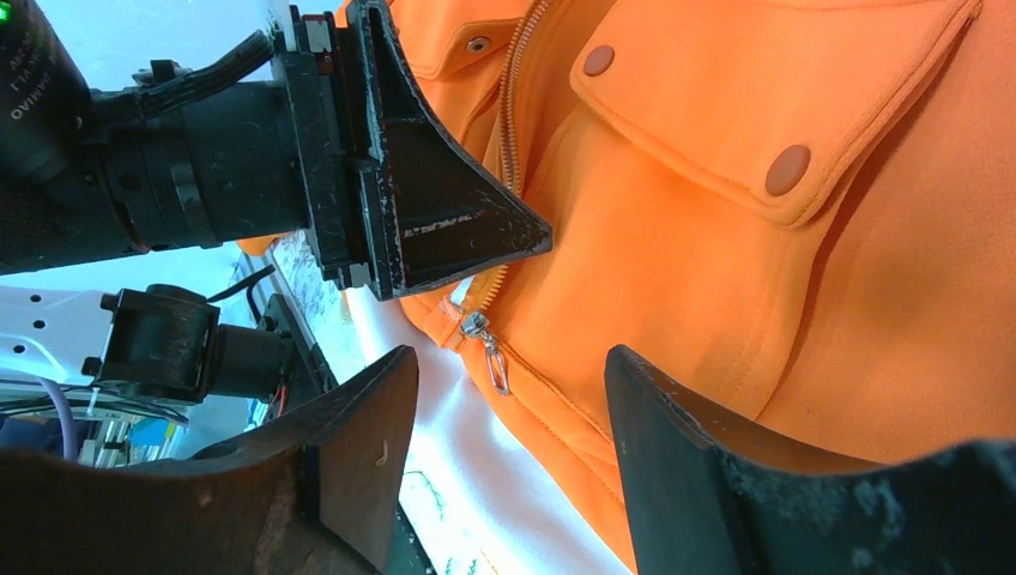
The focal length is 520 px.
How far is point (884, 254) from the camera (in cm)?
14.7
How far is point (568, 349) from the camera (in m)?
0.219
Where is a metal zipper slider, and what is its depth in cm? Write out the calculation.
Pixel: (475, 326)
Endpoints: (470, 315), (509, 384)
Apparent span = √((509 − 470)² + (384 − 315)²) = 79 px
Physical span ≈ 3.8 cm
Depth = focal length × physical span ÷ apparent span = 520 × 3.8 ÷ 79 = 25.0 cm
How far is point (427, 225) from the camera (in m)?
0.201
